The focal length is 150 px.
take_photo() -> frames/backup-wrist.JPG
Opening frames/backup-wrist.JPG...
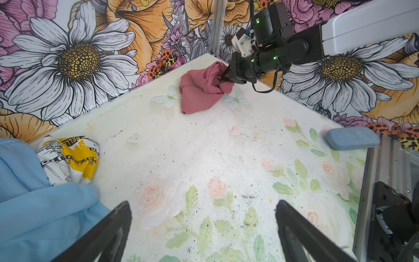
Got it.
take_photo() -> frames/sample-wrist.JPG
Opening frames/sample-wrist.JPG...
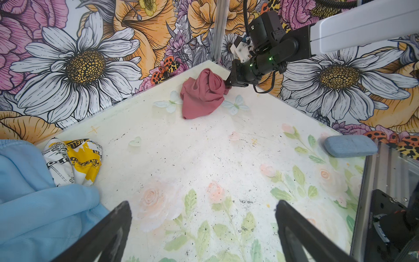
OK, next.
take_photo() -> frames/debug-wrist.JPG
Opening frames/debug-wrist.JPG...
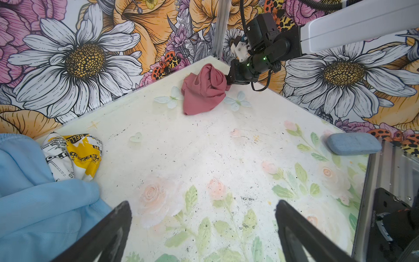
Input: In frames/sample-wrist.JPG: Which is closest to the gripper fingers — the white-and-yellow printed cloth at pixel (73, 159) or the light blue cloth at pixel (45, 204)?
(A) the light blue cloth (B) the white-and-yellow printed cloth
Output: A
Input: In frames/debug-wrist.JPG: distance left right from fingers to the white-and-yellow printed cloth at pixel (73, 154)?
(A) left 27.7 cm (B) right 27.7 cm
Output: A
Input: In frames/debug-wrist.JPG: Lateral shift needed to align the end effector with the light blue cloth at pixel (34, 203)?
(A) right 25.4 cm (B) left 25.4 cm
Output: B
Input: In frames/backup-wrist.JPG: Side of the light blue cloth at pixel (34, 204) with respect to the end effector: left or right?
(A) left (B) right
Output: A
